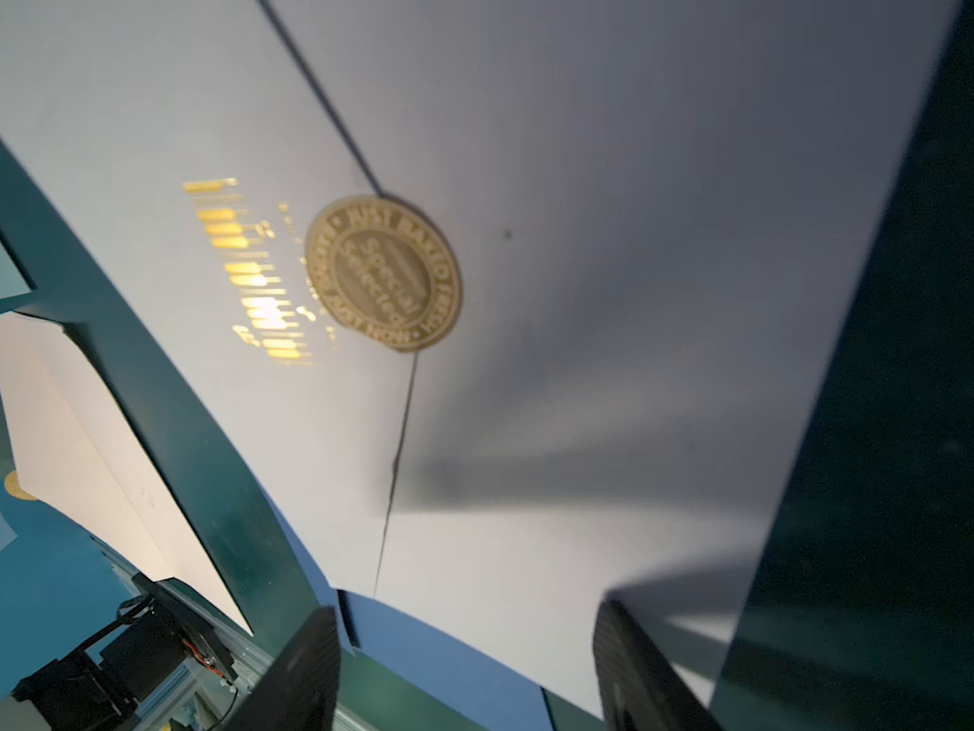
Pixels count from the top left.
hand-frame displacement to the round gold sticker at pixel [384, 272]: 1.4 centimeters to the left, 6.7 centimeters up and 1.8 centimeters forward
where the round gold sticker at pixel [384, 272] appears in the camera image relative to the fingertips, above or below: above
